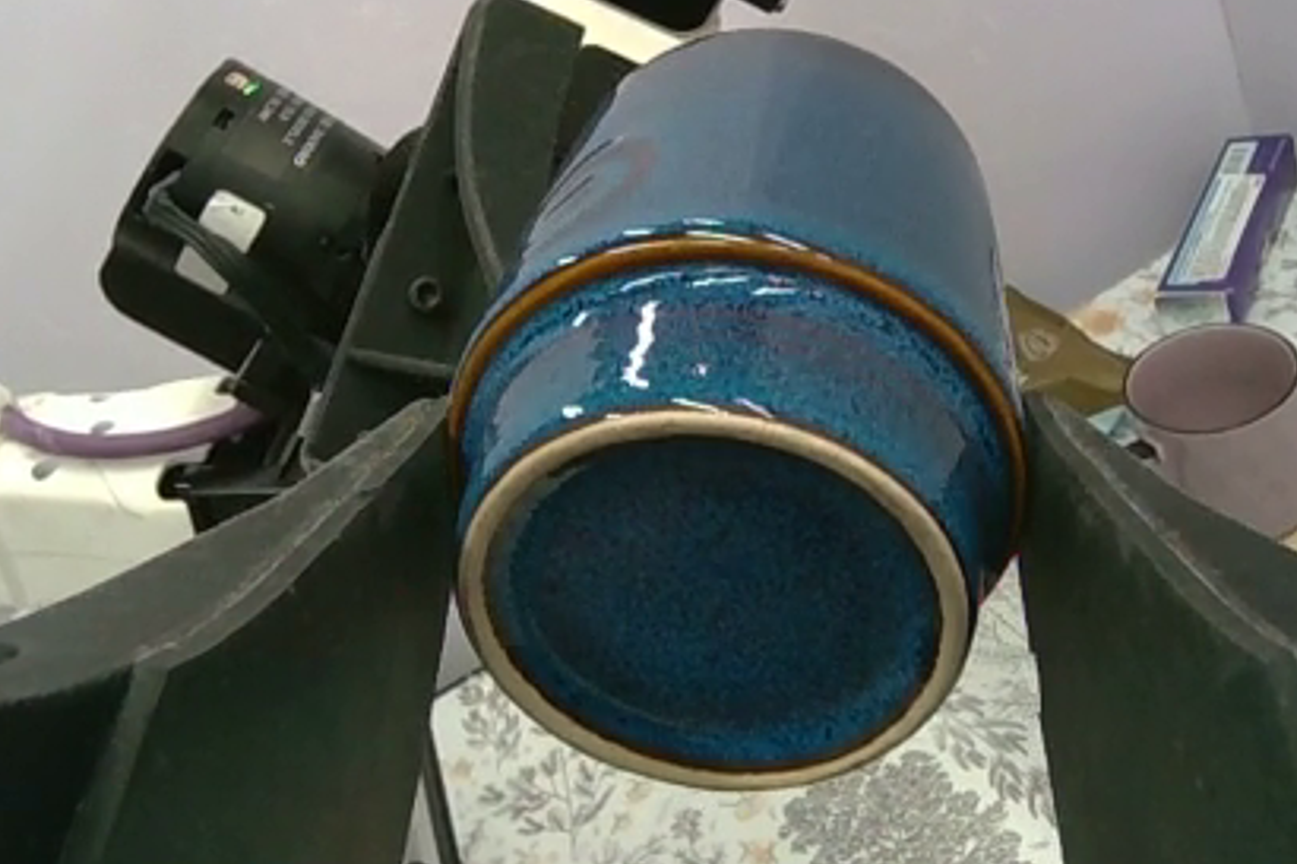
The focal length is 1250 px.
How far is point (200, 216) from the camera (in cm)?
29.4
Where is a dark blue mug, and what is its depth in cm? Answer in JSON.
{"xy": [738, 419], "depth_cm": 10.7}
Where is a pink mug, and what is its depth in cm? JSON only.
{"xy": [1216, 397], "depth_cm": 67.1}
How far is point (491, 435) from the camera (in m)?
0.121
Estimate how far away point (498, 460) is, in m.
0.116
